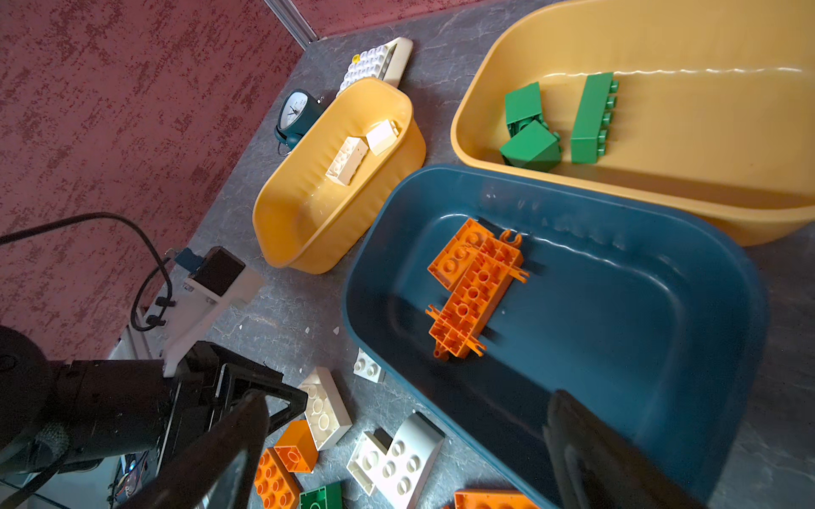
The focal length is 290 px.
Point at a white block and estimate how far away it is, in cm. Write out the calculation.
Pixel: (327, 414)
Opposite edges: (305, 415), (341, 399)
Size in pixels = √((341 − 305)² + (415 − 399)²) = 39 px
Actual size ≈ 4.0 cm
Distance = focal length × actual size ÷ size in pixels = 290 × 4.0 ÷ 39 = 29.7 cm
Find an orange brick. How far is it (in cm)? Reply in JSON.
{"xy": [295, 448], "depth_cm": 27.0}
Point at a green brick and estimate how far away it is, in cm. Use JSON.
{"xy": [590, 131], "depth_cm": 22.8}
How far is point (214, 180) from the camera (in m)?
0.684
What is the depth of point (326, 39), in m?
0.678
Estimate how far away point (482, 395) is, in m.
0.228
